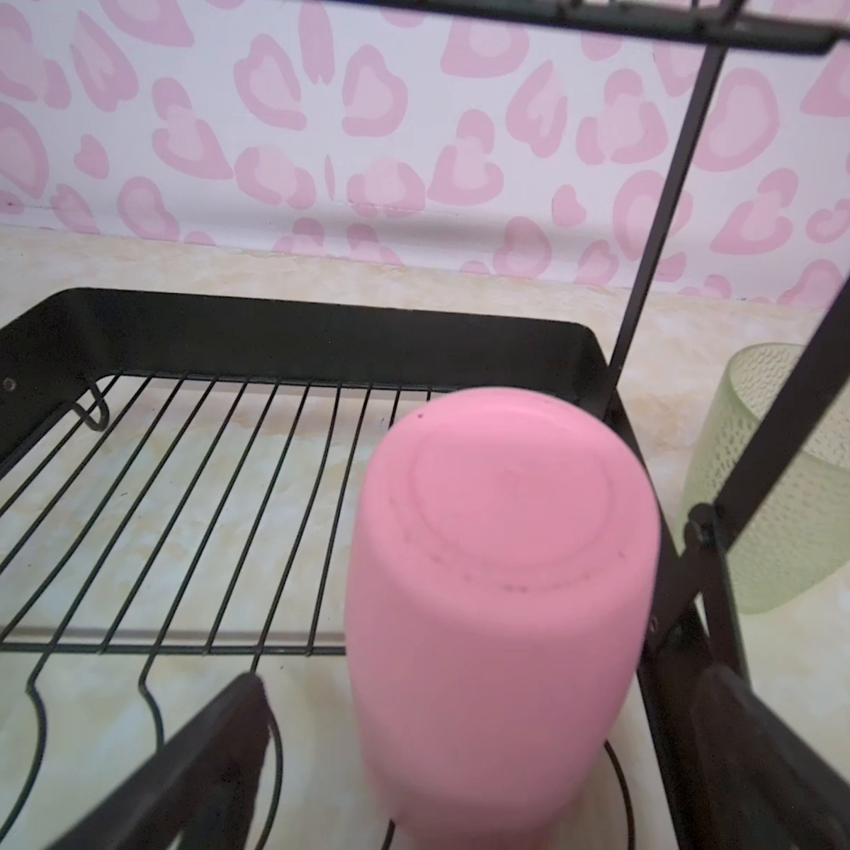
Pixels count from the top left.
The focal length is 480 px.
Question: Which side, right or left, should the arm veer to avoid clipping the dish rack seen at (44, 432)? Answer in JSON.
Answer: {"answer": "right"}

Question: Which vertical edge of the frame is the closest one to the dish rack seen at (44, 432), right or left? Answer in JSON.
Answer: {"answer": "left"}

